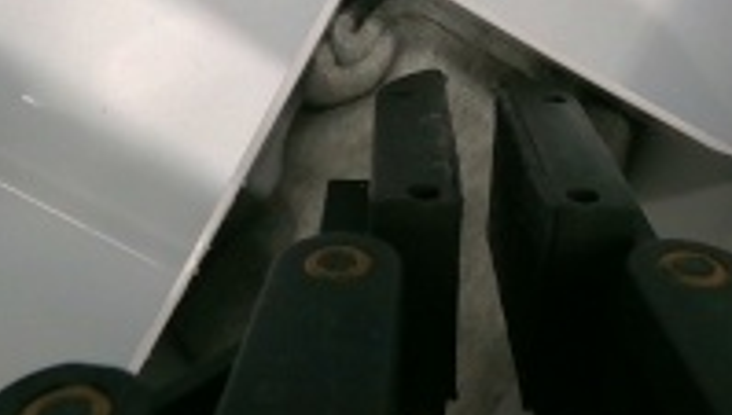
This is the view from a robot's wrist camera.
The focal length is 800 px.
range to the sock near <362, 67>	11.0 cm
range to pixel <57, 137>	15.4 cm
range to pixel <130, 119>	15.3 cm
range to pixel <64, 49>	14.9 cm
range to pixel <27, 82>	15.1 cm
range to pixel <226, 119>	15.3 cm
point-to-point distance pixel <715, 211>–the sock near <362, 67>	5.2 cm
